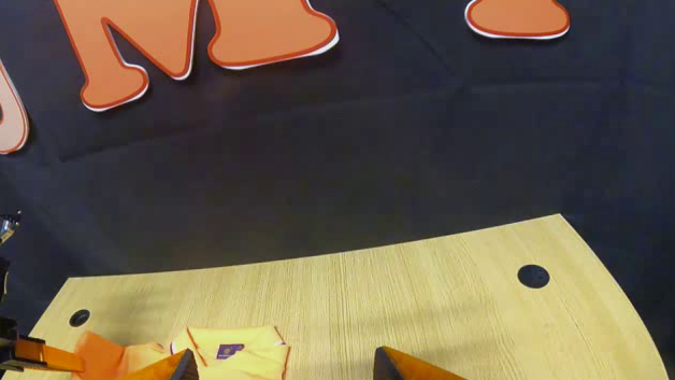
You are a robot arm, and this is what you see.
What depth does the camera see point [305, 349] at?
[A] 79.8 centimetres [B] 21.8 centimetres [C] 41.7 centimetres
C
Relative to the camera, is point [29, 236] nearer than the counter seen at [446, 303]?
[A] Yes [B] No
B
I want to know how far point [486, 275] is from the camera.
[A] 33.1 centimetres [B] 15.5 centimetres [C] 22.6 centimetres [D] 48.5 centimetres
D
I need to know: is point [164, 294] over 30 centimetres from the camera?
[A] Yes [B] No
A
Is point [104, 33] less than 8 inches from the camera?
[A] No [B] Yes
A
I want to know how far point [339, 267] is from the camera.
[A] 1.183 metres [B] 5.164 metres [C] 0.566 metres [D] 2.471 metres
C
